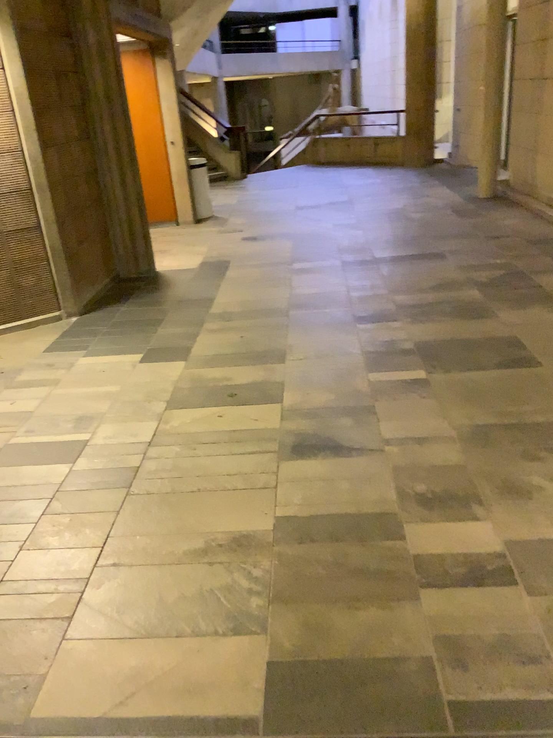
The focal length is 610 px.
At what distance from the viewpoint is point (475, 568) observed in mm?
1919

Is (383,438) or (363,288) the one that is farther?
(363,288)

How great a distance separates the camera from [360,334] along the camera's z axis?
3811mm

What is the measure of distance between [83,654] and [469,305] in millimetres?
3264

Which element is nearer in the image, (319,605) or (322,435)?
(319,605)

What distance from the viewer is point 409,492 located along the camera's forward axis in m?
2.31

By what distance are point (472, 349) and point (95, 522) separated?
226 cm

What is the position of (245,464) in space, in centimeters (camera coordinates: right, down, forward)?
(-13, 43, 258)

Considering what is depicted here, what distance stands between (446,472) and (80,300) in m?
3.31

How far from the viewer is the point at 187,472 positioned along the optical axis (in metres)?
2.56

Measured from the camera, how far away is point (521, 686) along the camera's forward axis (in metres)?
1.54

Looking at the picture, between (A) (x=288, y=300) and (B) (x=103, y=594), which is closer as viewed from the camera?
(B) (x=103, y=594)

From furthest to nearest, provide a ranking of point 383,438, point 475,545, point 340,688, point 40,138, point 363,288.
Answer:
point 363,288
point 40,138
point 383,438
point 475,545
point 340,688

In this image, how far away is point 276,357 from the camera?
142 inches

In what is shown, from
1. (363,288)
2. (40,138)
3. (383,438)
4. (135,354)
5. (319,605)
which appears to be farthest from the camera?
(363,288)

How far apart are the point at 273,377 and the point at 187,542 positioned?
4.42ft

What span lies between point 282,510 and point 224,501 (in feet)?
0.77

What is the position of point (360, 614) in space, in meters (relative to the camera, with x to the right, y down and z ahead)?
(0.25, 0.74, 1.79)

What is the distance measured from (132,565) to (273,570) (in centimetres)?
48

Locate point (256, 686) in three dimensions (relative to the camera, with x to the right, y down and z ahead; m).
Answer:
(-0.05, 0.85, 1.60)

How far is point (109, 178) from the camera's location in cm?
497

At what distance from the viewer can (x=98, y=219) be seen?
4.96m

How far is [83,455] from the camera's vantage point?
2746mm
